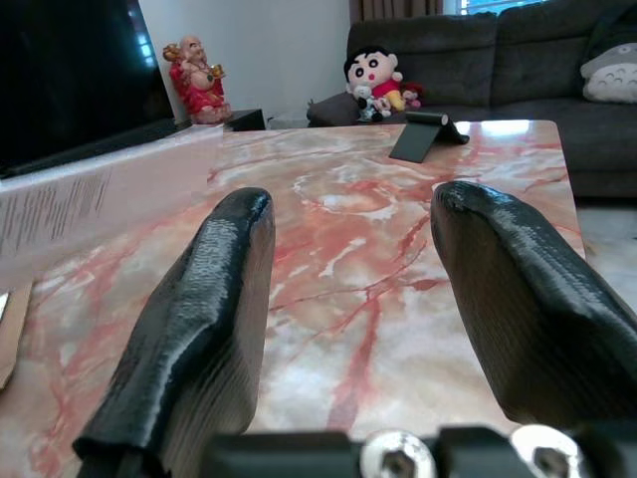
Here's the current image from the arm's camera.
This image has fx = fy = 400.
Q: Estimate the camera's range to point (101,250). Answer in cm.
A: Approx. 47.6 cm.
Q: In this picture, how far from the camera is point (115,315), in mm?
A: Approx. 353 mm.
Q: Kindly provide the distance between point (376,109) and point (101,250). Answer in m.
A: Approx. 1.632 m.
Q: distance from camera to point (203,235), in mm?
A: Approx. 69 mm.
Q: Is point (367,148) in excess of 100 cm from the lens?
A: Nope.
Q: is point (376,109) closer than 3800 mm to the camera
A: Yep.
